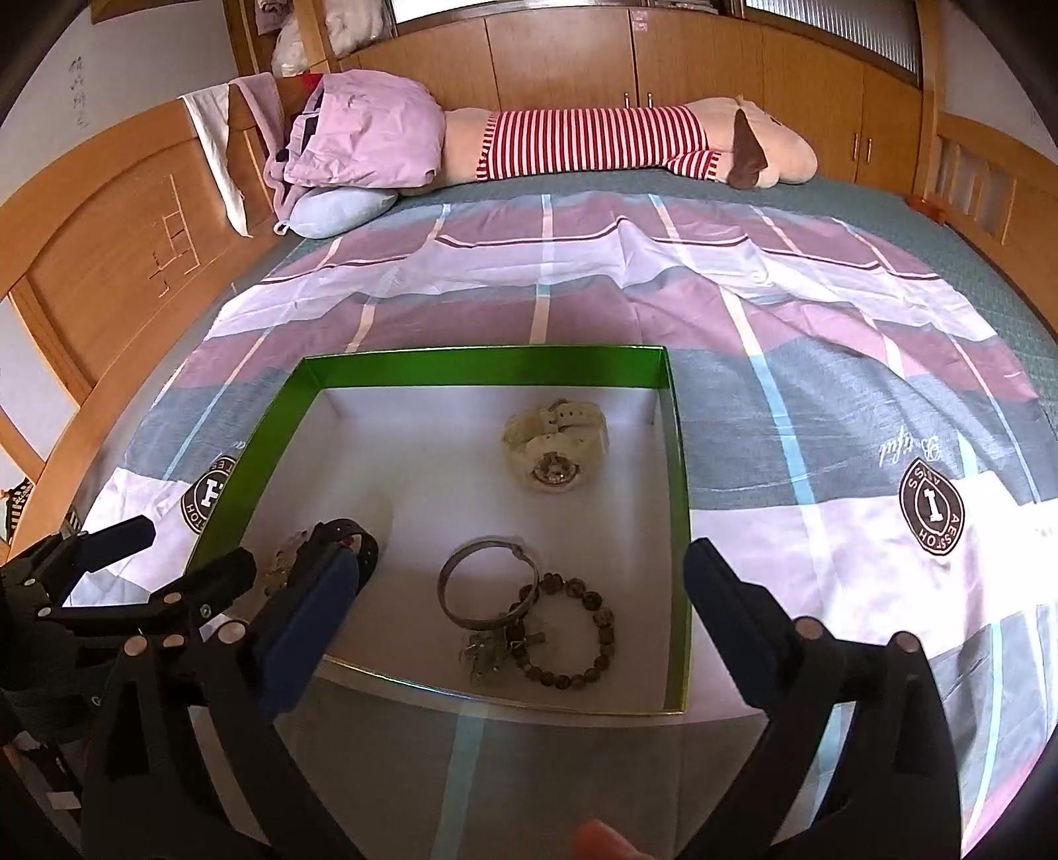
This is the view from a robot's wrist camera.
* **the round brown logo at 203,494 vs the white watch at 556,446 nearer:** The white watch
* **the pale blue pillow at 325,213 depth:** 26.9 inches
